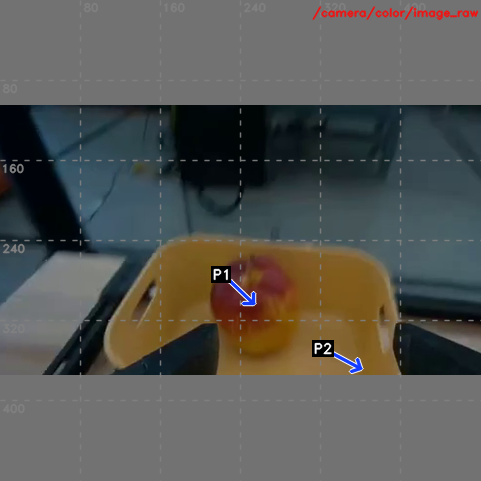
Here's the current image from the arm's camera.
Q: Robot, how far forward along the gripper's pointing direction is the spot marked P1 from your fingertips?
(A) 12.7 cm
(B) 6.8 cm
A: A
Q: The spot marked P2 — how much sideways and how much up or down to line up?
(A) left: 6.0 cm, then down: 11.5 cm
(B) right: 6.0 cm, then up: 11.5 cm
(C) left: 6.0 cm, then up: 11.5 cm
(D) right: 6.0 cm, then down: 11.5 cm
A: D
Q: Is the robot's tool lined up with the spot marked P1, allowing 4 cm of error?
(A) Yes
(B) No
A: B
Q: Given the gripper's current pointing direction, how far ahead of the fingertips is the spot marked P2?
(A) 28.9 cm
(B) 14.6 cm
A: B
